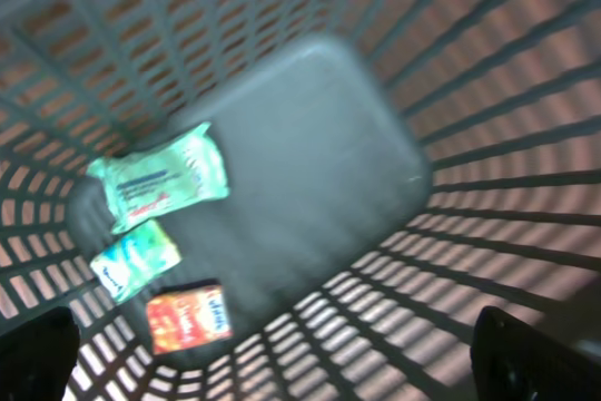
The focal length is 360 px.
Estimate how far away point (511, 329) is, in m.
0.077
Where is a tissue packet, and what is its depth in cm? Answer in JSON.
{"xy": [141, 255], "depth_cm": 34.6}
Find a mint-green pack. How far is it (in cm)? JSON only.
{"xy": [159, 179], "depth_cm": 35.3}
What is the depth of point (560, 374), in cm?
6.3
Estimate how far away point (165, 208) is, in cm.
35.4
